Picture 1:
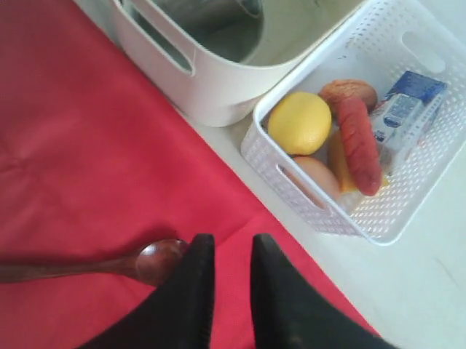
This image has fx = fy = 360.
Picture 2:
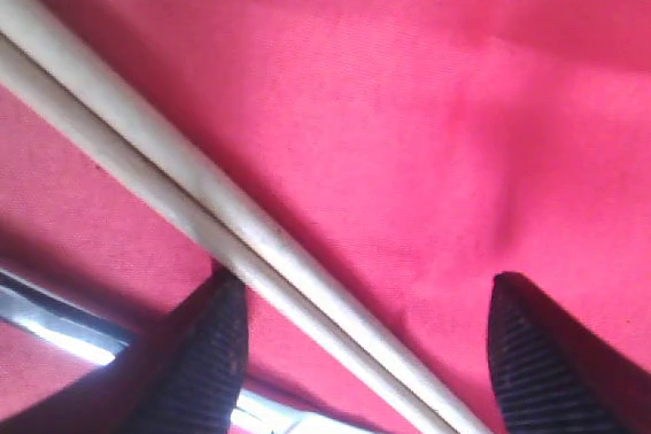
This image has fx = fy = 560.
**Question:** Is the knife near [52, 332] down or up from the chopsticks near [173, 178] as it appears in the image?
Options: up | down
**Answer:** down

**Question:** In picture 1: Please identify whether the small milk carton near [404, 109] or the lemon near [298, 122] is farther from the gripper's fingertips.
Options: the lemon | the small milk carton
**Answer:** the small milk carton

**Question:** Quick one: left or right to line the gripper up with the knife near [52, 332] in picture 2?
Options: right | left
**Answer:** left

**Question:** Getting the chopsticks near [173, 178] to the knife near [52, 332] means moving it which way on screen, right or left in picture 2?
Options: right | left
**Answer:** left

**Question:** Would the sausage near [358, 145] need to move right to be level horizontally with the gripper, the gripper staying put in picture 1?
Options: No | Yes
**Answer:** No

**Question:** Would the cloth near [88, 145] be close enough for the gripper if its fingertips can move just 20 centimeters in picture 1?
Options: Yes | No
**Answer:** No

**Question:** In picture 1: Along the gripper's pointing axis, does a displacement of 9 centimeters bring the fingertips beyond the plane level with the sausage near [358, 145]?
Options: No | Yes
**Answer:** No

